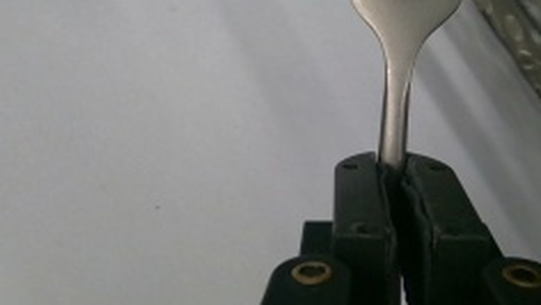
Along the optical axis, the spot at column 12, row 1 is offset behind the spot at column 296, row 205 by 3cm.
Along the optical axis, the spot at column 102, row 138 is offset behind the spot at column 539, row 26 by 5cm.
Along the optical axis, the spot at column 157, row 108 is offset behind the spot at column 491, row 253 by 12cm.
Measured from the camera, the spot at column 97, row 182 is 19cm away.
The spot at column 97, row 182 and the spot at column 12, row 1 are 8cm apart.
